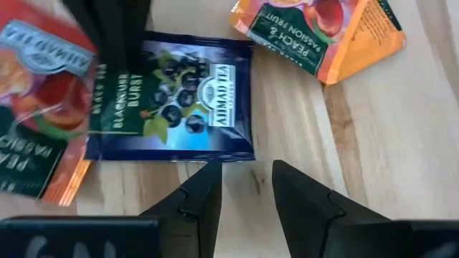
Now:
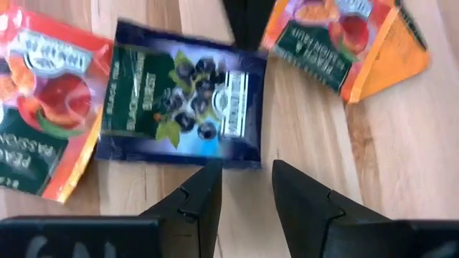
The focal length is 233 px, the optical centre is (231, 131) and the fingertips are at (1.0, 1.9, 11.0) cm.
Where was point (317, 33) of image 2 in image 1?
[291, 17]
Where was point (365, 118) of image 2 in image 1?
[344, 99]
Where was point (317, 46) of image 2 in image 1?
[291, 31]
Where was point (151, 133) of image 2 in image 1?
[138, 130]
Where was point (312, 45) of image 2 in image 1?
[286, 29]
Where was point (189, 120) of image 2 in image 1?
[176, 115]
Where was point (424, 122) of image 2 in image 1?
[401, 101]
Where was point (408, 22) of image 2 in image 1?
[381, 3]
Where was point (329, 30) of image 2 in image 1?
[303, 12]
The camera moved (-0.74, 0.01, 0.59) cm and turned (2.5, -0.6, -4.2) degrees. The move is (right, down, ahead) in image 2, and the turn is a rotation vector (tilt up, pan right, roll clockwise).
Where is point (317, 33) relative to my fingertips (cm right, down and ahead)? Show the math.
Match in image 1: (291, 17)
Lens distortion: small
Corrected for the turn = (291, 17) rotated by (-2.5, 0.6, 4.2) degrees = (300, 34)
Parallax in x = 300 - 317 = -17 px
Pixels from centre = 300 - 231 = 69 px
Depth = (focal length × move right - pixels from centre × move ahead) / parallax = (233 × (-0.74) - 69 × 0.59) / (-17) = (-172.42 - 40.71) / (-17) = -213.13 / (-17) = 12.5 cm
Right of the camera = (x - centre x) × depth / focal length = (317 - 231) × 12.5 / 233 = 4.6 cm
Down from the camera = (y - centre y) × depth / focal length = (33 - 131) × 12.5 / 233 = -5.3 cm
Offset = (right, down, depth) - fingertips = (4.6, -5.3, 12.5) - (1.0, 1.9, 11.0) = (3.6, -7.2, 1.5) cm
Between the fingers? no
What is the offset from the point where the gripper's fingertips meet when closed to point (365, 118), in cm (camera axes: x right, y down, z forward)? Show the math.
Match in image 1: (344, 99)
Lens distortion: small
Corrected for the turn = (344, 99) rotated by (-2.5, 0.6, 4.2) degrees = (348, 118)
Parallax in x = 348 - 365 = -17 px
Pixels from centre = 348 - 231 = 117 px
Depth = (focal length × move right - pixels from centre × move ahead) / parallax = (233 × (-0.74) - 117 × 0.59) / (-17) = (-172.42 - 69.03) / (-17) = -241.45 / (-17) = 14.2 cm
Right of the camera = (x - centre x) × depth / focal length = (365 - 231) × 14.2 / 233 = 8.2 cm
Down from the camera = (y - centre y) × depth / focal length = (118 - 131) × 14.2 / 233 = -0.8 cm
Offset = (right, down, depth) - fingertips = (8.2, -0.8, 14.2) - (1.0, 1.9, 11.0) = (7.2, -2.7, 3.2) cm
Between the fingers? no
